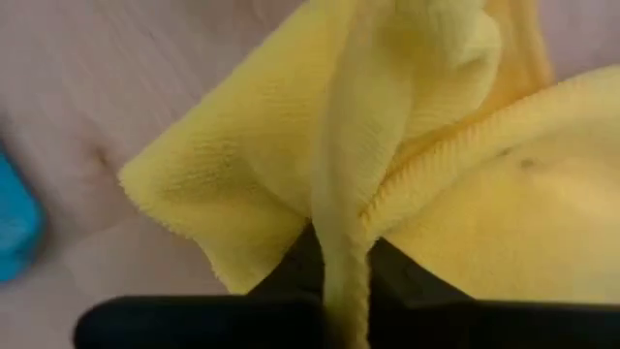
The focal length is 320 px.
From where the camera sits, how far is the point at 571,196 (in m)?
0.118

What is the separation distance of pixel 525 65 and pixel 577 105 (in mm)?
22

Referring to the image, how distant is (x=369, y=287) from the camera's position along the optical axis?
0.246 ft

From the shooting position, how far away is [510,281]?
4.49 inches

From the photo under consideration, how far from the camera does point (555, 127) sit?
0.110 m

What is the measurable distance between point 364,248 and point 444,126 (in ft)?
0.171

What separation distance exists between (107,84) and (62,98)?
0.050 ft

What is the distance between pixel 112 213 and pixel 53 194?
0.067ft

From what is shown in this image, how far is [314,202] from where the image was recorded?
0.343ft

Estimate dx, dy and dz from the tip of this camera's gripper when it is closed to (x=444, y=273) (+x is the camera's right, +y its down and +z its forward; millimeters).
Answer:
(36, 16, 0)

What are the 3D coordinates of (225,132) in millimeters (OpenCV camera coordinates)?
(-27, -14, 99)

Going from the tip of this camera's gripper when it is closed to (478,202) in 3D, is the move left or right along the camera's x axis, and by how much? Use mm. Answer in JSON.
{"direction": "right", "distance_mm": 49}

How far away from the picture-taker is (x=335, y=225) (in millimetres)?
99

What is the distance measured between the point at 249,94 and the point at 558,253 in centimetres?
12.7

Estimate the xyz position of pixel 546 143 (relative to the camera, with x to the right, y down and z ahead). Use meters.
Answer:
(0.086, -0.012, 0.113)

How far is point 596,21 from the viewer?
0.129 metres

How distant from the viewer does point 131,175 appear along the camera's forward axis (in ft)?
0.320

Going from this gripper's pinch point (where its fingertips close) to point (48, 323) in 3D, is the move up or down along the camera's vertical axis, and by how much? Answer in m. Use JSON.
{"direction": "down", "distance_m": 0.033}

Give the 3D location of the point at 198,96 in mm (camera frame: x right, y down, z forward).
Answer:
(-41, -29, 112)

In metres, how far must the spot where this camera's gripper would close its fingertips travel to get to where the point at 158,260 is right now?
0.067

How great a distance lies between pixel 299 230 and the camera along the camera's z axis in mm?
106

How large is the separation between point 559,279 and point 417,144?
7.7cm
